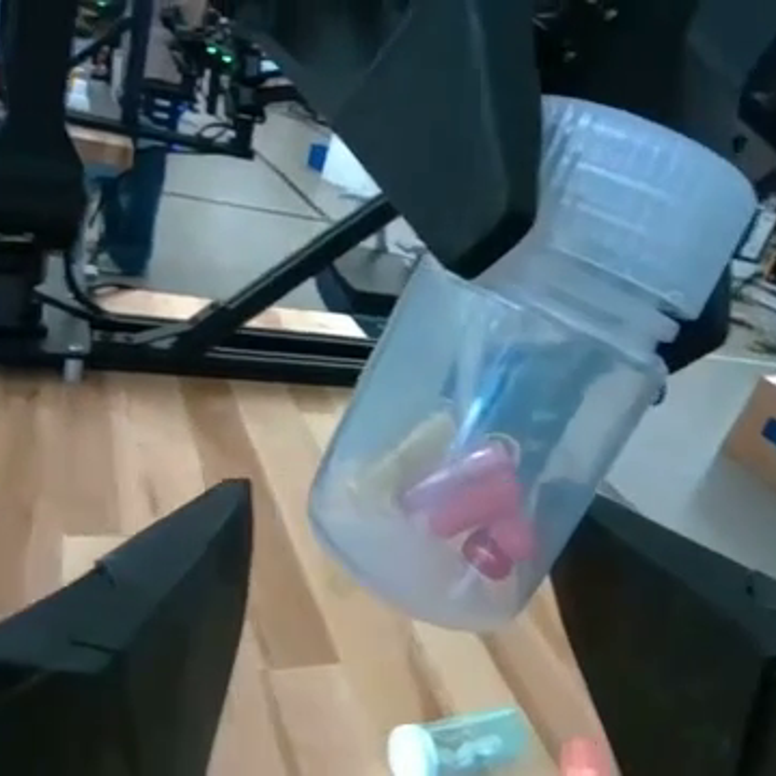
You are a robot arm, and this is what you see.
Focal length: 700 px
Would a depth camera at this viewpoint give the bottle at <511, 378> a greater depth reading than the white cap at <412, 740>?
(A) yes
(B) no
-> (B)
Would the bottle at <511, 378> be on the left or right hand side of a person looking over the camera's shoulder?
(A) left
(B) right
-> (B)
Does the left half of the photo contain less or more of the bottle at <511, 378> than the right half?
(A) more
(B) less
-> (B)
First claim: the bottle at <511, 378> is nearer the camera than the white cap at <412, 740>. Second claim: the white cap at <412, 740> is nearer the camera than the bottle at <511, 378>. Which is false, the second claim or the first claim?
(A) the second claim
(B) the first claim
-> (A)
